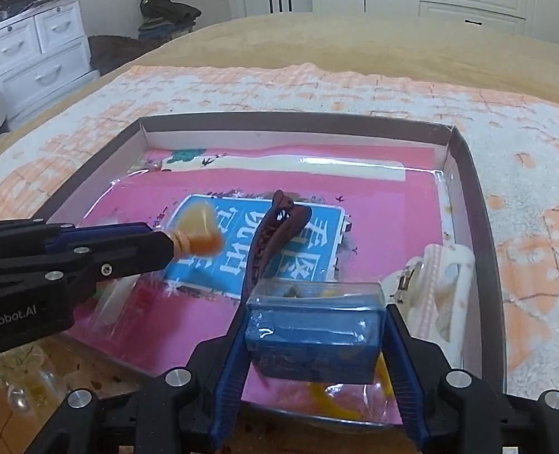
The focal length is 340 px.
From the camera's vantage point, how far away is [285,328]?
100 mm

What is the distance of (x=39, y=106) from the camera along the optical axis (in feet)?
3.749

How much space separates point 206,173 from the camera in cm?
28.8

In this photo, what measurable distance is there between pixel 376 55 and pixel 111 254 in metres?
0.614

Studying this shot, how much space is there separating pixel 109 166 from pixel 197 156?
0.284ft

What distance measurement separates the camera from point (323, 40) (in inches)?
28.11

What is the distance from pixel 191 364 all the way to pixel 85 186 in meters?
0.244

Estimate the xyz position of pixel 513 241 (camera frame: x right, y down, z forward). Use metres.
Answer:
(0.152, 0.009, 0.185)

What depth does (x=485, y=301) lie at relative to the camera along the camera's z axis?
134 millimetres

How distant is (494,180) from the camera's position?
23.5cm

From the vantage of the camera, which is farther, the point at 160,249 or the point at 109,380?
the point at 160,249

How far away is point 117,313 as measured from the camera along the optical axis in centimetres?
17.5

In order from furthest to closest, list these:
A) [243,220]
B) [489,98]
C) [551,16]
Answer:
[551,16] → [489,98] → [243,220]

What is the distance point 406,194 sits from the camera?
23.7 cm

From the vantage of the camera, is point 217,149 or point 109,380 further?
point 217,149

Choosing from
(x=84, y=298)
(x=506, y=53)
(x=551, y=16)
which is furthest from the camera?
(x=551, y=16)

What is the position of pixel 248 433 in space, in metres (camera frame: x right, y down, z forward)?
(-0.016, 0.090, 0.129)

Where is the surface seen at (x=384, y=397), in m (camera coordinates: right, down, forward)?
(0.044, 0.074, 0.129)

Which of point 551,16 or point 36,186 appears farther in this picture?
point 551,16

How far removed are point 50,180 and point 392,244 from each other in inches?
14.33

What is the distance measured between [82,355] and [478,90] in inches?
21.15

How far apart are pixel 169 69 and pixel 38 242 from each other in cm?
60.3

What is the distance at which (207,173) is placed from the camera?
28.9cm
